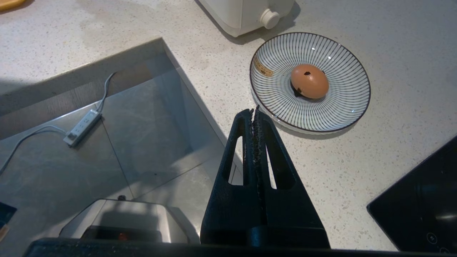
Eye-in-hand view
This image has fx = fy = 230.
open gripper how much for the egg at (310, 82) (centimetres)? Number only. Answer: 5.7
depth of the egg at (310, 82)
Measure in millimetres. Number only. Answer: 320
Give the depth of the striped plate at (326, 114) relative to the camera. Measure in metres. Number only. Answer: 0.341
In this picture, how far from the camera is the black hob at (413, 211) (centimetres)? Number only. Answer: 28.5
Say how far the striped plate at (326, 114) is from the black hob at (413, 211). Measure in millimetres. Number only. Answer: 161
